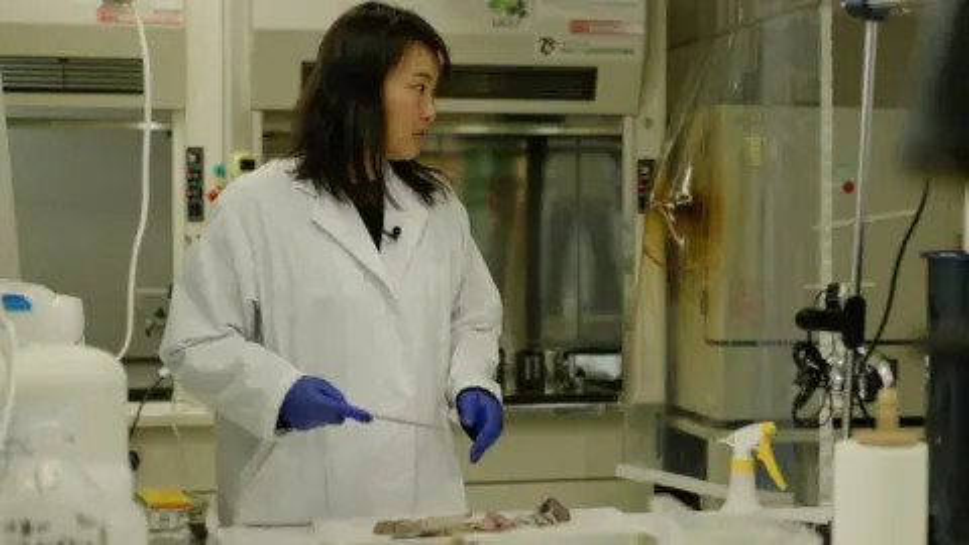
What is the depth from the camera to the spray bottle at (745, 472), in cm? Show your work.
Edge pixels: (753, 423), (753, 510)
Actual span parallel to the image plane ≈ 10.5 cm
Span in the image = 510 - 423 = 87 px
Focal length ≈ 1290 px
Depth = focal length * actual span / span in the image = 1290 * 10.5 / 87 = 155.7 cm
